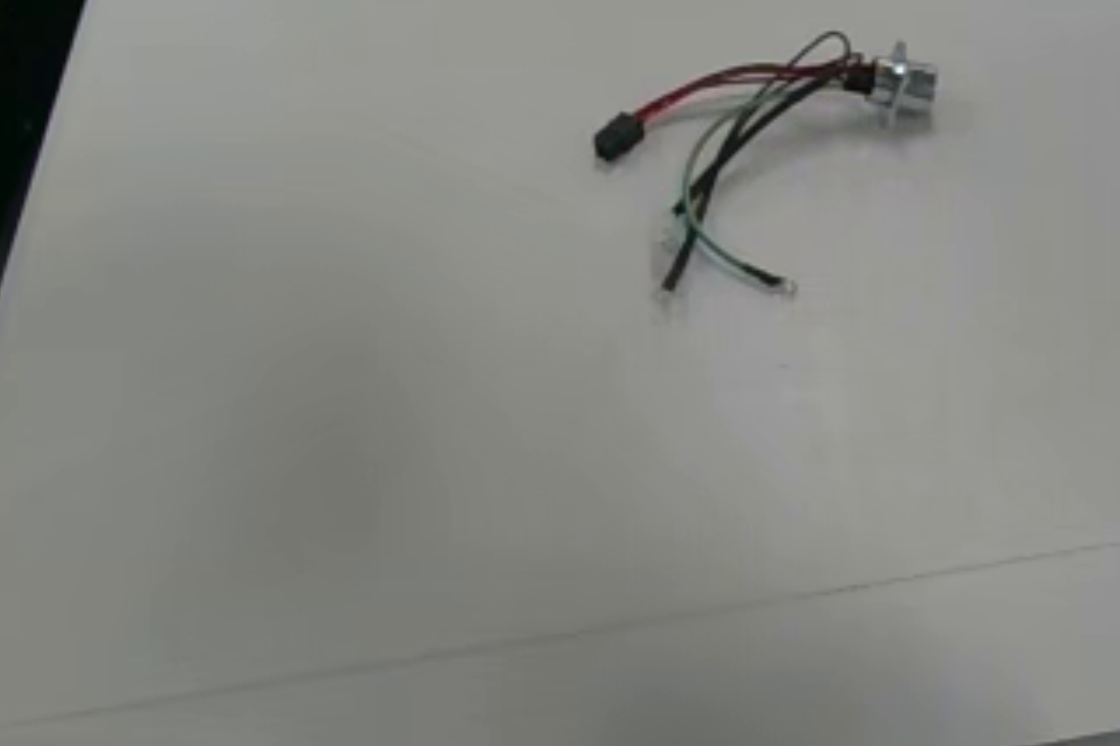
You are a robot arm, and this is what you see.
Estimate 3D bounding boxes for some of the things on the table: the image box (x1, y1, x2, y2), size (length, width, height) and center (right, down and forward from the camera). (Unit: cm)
- wire harness with connector: [595, 32, 938, 294], [16.3, 12.3, 2.2], [9.5, -11.4, 65.2] cm

